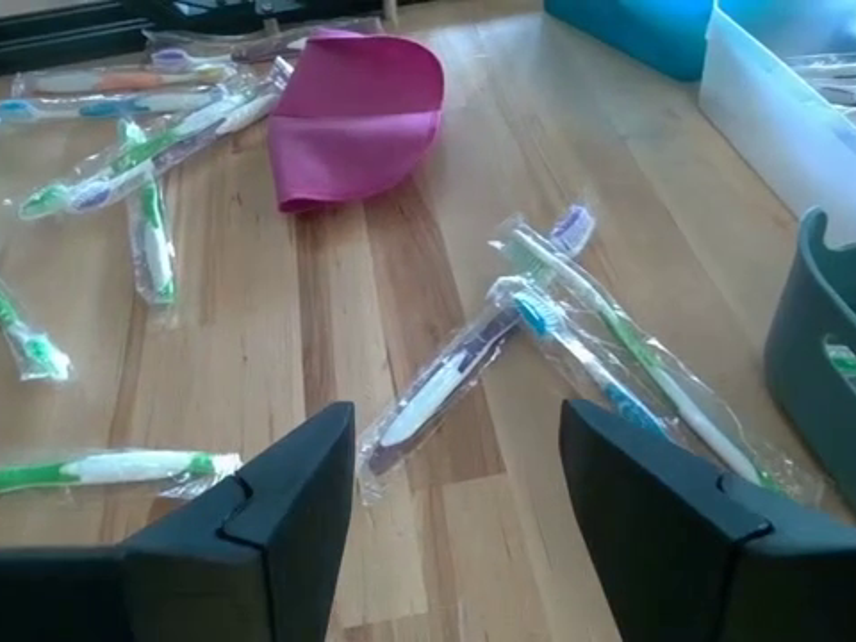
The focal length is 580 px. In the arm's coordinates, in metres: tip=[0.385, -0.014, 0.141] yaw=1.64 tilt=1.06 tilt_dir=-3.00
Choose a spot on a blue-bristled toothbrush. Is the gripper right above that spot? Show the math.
Blue-bristled toothbrush: at (530, 252)
Going straight down, the gripper lands at: (489, 611)
Gap right in the image ≈ 0.037 m
Gap up in the image ≈ 0.171 m
Image right, in the arm's axes = (cos(yaw), sin(yaw)) = (cos(1.64), sin(1.64)) = (-0.069, 0.998)
Image up, in the arm's axes = (-sin(yaw), cos(yaw)) = (-0.998, -0.069)
Move = gap right * image right + gap up * image up = 0.037 * (-0.069, 0.998) + 0.171 * (-0.998, -0.069) = (-0.173, 0.025) m
Goal = tip + move = (0.385, -0.014) + (-0.173, 0.025) = (0.212, 0.011) m
Distance to move = sqrt((-0.173)^2 + 0.025^2) = 0.175 m
Lined up (within 0.02 m)? 0.175 >= 0.02, so no
